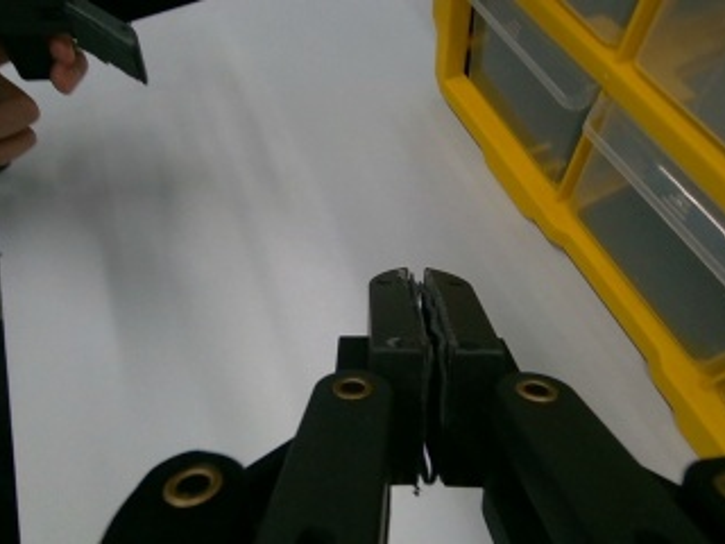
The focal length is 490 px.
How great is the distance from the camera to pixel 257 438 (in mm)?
262

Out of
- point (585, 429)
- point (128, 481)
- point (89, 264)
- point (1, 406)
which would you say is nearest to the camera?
point (585, 429)

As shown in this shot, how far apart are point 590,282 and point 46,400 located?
321 millimetres

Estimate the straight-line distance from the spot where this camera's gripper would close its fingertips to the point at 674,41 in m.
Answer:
0.155

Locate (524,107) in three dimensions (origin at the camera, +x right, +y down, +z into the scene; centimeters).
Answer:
(9.5, -9.7, 28.8)

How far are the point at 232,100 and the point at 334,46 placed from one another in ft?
0.316

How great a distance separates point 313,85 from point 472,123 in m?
0.135

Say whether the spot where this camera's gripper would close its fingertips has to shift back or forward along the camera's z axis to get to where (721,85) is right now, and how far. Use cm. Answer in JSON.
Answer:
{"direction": "forward", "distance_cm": 5.7}

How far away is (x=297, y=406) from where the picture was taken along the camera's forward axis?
268mm

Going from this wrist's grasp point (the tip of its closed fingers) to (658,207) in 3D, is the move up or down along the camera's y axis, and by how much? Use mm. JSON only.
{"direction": "up", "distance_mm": 33}

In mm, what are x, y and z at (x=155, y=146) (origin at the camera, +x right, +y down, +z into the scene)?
(-155, -94, 368)

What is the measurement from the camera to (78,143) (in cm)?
37.5

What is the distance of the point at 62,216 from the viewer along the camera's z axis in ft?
1.128

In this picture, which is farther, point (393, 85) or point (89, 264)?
point (393, 85)

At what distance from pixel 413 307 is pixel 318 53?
36.5 centimetres

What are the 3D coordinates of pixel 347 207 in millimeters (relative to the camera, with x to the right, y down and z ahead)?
(-10, -43, 328)

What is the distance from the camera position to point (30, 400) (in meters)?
0.281

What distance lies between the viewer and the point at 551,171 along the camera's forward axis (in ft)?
0.940

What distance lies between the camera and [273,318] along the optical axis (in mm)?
294

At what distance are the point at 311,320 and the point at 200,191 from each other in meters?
0.130

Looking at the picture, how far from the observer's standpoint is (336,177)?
1.118 ft

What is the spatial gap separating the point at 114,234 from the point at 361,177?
0.171 m

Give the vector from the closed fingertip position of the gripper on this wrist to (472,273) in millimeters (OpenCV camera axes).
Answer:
(56, -6, 185)

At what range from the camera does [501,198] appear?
32.0 cm

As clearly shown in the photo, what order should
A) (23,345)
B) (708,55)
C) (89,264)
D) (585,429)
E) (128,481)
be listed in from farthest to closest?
(89,264) > (23,345) > (128,481) > (708,55) > (585,429)

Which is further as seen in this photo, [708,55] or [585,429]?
[708,55]
